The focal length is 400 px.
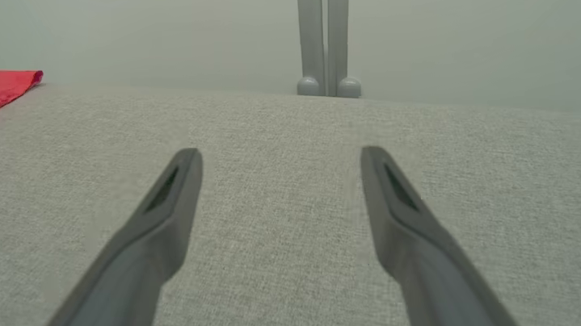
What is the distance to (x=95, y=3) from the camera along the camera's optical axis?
688 mm

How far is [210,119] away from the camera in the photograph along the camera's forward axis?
0.344m

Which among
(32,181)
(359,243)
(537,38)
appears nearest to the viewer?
(359,243)

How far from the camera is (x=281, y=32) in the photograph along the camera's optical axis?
0.635 m

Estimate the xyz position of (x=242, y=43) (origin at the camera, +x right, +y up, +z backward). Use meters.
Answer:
(-0.082, 0.204, -0.667)

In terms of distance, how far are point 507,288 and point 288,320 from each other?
4.09 inches

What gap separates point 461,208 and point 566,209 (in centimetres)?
5.7

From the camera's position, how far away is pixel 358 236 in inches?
8.94

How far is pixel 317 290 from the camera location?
0.203 metres

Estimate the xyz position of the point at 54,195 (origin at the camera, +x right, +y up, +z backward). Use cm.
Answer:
(-16.5, -2.3, -27.2)

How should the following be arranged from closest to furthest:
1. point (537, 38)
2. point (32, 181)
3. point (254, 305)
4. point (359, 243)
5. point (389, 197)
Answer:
point (389, 197)
point (254, 305)
point (359, 243)
point (32, 181)
point (537, 38)

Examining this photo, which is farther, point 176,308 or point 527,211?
point 527,211

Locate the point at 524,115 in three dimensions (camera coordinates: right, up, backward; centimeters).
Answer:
(18.7, 3.8, -32.7)

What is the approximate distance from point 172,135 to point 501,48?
0.482 metres

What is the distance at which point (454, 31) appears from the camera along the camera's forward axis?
1.864ft

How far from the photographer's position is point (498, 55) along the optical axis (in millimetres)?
572

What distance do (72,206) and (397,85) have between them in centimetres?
51.7

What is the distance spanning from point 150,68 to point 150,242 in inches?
28.94

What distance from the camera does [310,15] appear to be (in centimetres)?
60.8

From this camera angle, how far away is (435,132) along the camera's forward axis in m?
0.309

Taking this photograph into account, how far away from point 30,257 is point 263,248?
13.9cm

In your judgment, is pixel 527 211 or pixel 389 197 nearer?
pixel 389 197

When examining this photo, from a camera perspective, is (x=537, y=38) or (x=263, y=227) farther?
(x=537, y=38)
